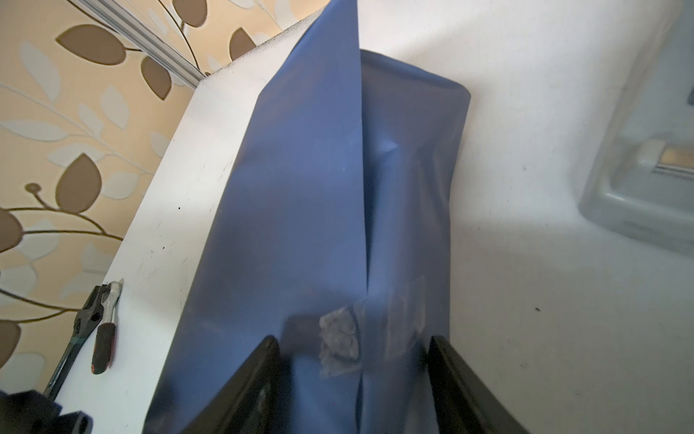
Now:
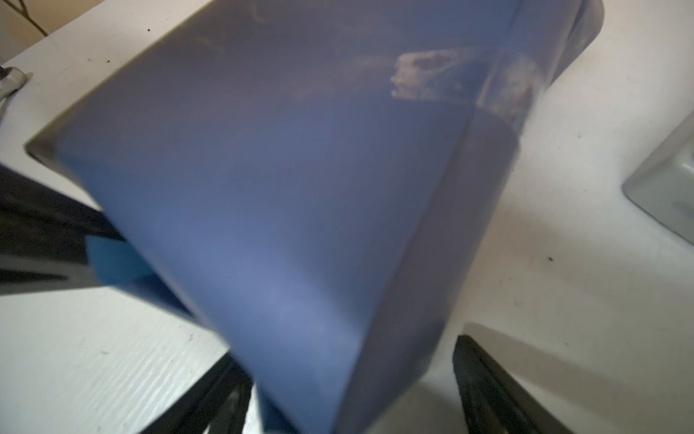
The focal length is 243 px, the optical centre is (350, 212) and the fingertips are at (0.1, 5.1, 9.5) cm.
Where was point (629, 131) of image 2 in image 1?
[568, 143]
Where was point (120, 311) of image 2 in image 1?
out of view
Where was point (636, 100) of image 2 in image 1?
[563, 106]
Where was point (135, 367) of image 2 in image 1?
out of view
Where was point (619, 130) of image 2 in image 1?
[558, 145]
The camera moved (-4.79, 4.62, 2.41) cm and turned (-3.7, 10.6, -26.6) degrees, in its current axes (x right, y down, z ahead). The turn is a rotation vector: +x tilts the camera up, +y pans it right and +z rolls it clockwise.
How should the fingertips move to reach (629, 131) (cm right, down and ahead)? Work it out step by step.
Match in image 1: (568, 143)
Lens distortion: small
Without the rotation = (568, 143) rotated by (3.7, -10.6, 26.6) degrees = (509, 220)
Shift in x = 509 − 629 = -120 px
Pixels from centre = 509 − 350 = 159 px
Depth = (focal length × move right − pixels from centre × move ahead) ÷ shift = (243 × (-4.79) − 159 × 2.41) ÷ (-120) = (-1163.97 − 383.19) ÷ (-120) = -1547.16 ÷ (-120) = 12.9 cm
Right of the camera ≈ 14.8 cm
Down from the camera ≈ -4.0 cm
Offset = (right, down, depth) − fingertips = (14.8, -4.0, 12.9) − (0.1, 5.1, 9.5) = (14.7, -9.1, 3.4) cm
If I closed now, would that point be between the fingertips? no
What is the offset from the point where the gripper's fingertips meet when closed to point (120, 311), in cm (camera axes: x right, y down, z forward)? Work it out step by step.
Match in image 1: out of view, so can't triangulate
Estimated depth ≈ 13.2 cm
Right of the camera ≈ -12.6 cm
Down from the camera ≈ 5.0 cm
Offset = (right, down, depth) − fingertips = (-12.6, 5.0, 13.2) − (0.1, 5.1, 9.5) = (-12.7, -0.1, 3.7) cm
If I closed now, would that point be between the fingertips? no
